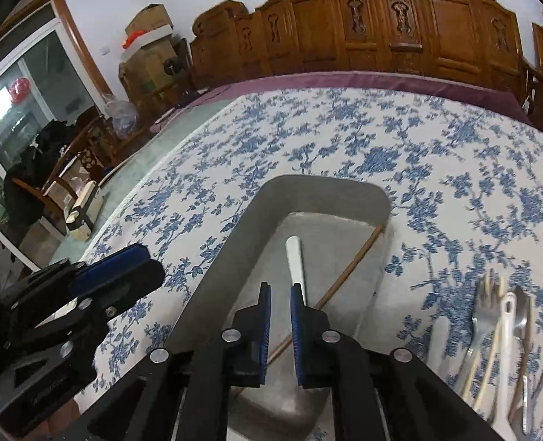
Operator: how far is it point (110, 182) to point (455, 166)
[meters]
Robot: roughly 0.856 m
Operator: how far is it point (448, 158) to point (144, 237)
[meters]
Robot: roughly 0.470 m
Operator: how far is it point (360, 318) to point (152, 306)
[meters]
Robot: roughly 0.232 m
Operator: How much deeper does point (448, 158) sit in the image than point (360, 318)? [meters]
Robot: Point (448, 158) is farther by 0.077 m.
